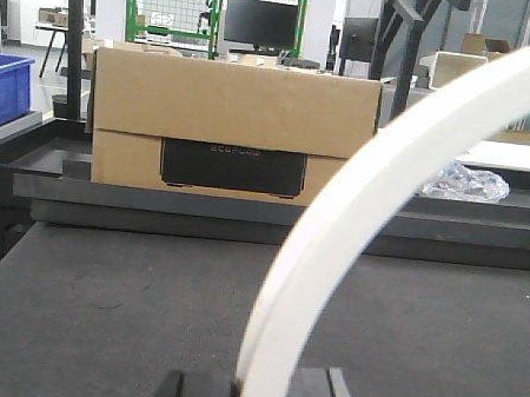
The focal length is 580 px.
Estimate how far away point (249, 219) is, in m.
0.950
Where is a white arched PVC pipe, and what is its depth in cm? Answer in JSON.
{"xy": [462, 114], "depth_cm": 8.9}
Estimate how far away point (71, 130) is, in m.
1.754
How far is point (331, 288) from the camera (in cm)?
9.0
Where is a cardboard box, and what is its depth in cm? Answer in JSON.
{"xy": [198, 126], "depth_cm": 92.5}
